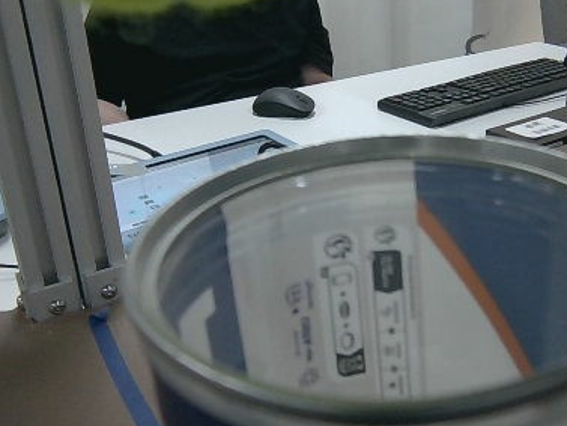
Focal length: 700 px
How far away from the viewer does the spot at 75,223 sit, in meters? ~0.453 meters
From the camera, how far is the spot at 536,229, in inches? ~6.7 inches
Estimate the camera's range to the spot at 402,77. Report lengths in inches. ~53.0 inches
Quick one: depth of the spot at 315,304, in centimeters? ~18.0 centimeters
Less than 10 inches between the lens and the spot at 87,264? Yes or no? no
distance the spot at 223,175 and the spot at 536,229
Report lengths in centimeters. ~8.3 centimeters
